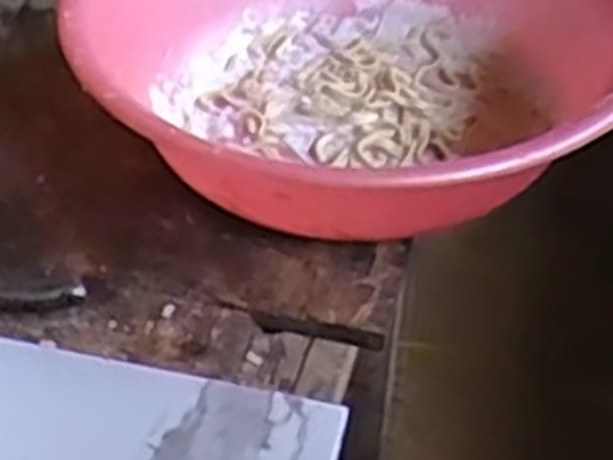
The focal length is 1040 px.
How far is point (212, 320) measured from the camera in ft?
2.207

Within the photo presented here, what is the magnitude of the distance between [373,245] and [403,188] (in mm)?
113

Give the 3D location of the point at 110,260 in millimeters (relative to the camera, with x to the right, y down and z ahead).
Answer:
(-136, 21, 713)

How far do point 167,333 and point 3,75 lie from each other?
0.339m

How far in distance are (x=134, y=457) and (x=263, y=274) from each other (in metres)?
0.172

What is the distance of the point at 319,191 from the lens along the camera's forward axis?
2.047ft

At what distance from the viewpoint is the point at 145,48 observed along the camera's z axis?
82.1cm

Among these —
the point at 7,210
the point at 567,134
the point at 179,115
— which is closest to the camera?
the point at 567,134

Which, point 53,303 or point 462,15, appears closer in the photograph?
point 53,303

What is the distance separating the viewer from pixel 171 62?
847 millimetres

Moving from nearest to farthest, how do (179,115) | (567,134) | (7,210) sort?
(567,134) < (7,210) < (179,115)

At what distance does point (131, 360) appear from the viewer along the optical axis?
637mm

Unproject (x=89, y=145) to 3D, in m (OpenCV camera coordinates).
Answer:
(-0.165, -0.064, 0.788)

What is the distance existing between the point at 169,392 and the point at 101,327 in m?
0.080

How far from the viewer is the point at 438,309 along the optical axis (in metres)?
1.771

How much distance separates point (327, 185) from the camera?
2.005 feet

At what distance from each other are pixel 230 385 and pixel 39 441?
11.7 cm

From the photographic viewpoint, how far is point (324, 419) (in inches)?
23.64

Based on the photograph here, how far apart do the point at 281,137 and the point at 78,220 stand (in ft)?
0.545

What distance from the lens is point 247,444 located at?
584 mm

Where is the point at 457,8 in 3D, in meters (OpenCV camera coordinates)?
(0.124, -0.183, 0.909)

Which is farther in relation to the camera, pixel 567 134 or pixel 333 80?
pixel 333 80

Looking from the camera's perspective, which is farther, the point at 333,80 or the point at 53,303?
the point at 333,80
